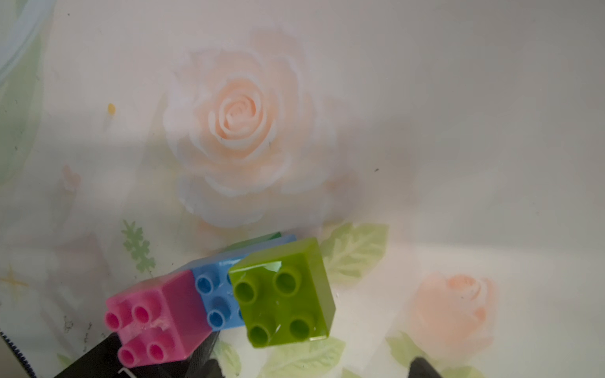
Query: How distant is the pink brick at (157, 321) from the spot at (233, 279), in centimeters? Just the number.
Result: 4.1
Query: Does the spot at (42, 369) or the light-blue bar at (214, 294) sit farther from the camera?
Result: spot at (42, 369)
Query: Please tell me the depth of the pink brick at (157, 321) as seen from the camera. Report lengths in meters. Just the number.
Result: 0.110
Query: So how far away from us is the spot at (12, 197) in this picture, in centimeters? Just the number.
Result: 21.9
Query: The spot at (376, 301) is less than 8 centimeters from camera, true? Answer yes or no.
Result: No
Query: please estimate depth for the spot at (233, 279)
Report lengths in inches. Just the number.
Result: 4.0
